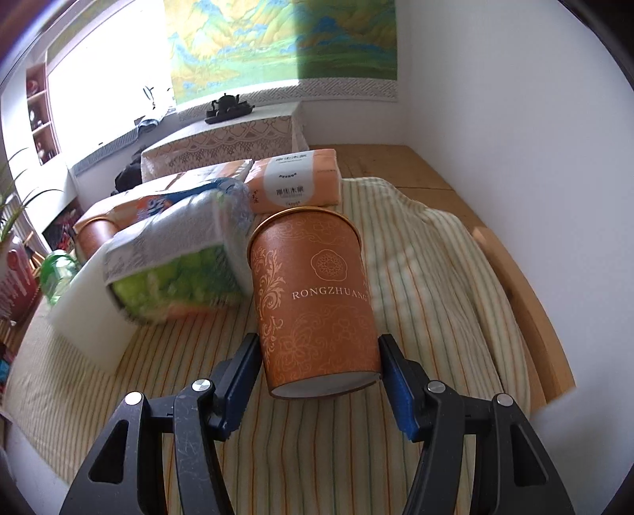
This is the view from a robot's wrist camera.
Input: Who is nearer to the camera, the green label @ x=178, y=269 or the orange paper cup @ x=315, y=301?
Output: The orange paper cup
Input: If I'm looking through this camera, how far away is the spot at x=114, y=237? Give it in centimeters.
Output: 13.7 cm
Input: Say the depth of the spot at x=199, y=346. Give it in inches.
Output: 6.3 in
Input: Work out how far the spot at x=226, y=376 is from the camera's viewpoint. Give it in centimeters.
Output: 8.0 cm
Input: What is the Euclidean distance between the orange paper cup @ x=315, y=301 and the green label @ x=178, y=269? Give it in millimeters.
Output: 88 mm
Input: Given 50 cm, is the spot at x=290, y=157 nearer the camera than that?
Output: Yes
